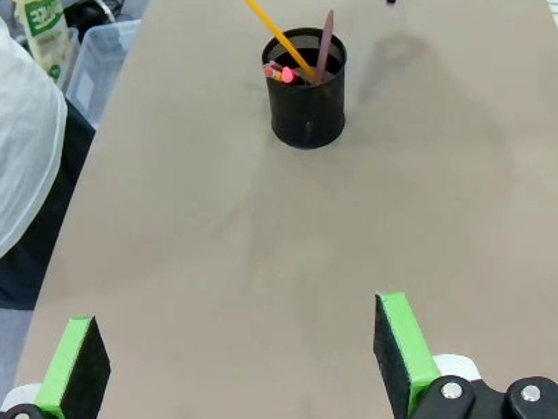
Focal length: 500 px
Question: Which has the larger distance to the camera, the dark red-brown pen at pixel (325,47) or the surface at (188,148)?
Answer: surface at (188,148)

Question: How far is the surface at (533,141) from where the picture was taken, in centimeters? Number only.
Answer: 51.7

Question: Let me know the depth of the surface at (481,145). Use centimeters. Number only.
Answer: 51.9

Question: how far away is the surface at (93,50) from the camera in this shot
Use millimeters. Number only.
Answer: 1884

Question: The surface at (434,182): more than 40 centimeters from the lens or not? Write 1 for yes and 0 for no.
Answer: 1

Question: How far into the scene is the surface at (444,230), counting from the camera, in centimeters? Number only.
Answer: 47.7

